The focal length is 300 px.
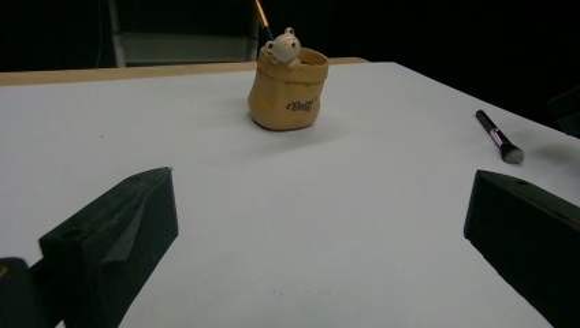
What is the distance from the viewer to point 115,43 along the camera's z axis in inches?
56.97

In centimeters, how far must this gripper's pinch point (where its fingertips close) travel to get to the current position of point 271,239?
10.8

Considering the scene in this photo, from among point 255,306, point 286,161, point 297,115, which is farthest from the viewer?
point 297,115

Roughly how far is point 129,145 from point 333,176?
0.626 ft

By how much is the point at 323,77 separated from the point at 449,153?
18.7cm

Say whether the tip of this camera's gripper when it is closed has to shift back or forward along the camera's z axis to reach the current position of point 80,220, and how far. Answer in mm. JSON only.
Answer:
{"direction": "back", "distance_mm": 55}

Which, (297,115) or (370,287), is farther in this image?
(297,115)

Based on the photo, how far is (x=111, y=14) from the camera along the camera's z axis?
1.389 meters

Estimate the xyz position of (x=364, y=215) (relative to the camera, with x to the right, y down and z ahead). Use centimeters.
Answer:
(6.2, 4.2, 24.8)

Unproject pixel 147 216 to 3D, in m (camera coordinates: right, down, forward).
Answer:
(-0.035, 0.013, 0.072)

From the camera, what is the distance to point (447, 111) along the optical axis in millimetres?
496

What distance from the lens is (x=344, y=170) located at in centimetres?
29.7

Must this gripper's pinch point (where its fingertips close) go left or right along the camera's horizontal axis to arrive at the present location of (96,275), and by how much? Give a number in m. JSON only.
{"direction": "left", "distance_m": 0.047}

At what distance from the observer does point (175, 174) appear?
0.248m

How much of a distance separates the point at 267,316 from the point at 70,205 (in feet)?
0.505

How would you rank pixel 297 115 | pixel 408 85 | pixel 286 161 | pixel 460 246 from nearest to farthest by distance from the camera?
pixel 460 246 → pixel 286 161 → pixel 297 115 → pixel 408 85

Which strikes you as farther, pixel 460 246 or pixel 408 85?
pixel 408 85

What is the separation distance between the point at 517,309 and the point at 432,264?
0.187ft

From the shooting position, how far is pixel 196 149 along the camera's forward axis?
0.282 meters

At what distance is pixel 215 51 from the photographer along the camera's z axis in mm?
1819

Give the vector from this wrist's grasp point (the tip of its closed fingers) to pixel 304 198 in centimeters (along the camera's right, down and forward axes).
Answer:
(0.2, 2.2, 13.8)

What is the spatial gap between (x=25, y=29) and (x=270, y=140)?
1.549 m

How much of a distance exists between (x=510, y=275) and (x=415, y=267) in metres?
0.147

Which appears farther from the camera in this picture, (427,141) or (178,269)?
(427,141)

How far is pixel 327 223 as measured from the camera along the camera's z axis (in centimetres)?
23.2

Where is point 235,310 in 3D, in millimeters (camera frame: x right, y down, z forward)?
(-30, 81, 164)

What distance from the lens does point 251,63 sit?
1.932 ft
